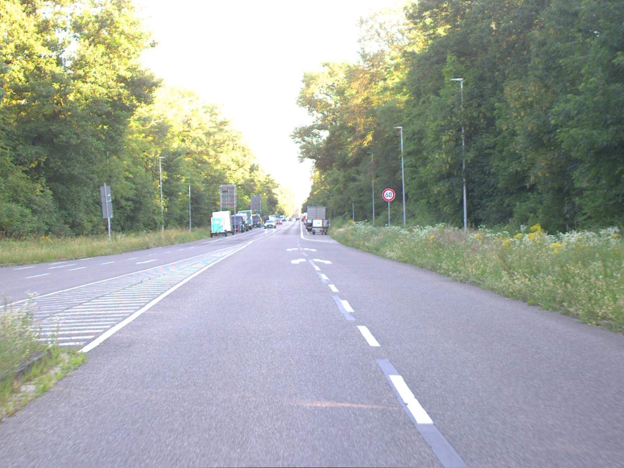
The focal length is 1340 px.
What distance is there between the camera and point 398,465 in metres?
8.35

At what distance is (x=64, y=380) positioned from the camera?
1255 centimetres

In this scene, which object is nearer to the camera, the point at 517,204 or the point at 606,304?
the point at 606,304

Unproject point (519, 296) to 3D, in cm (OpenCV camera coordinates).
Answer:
(405, 121, 2621)

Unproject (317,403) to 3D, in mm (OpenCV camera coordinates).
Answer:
(46, 1389, 11004)

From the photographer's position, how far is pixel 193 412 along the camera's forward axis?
34.7 feet

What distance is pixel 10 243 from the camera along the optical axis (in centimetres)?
6975

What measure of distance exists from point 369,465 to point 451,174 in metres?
65.7

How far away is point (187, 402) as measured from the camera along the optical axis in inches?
441

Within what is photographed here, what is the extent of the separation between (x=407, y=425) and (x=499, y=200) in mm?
58021

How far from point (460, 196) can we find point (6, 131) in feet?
82.9

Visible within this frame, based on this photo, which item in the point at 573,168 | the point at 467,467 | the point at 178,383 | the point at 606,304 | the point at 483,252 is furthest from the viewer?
the point at 573,168

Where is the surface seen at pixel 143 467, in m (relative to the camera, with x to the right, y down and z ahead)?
(-1.05, 1.44, 8.30)

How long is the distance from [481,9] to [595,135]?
121ft

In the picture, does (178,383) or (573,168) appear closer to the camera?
(178,383)

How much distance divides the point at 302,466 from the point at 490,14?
66.5 m

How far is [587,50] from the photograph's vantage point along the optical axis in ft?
134

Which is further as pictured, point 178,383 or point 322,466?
point 178,383

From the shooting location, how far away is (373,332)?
58.4 ft

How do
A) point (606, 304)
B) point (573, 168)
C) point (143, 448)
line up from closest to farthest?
1. point (143, 448)
2. point (606, 304)
3. point (573, 168)

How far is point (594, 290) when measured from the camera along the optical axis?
20120mm

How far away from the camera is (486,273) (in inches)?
1240

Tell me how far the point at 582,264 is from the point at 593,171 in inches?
716
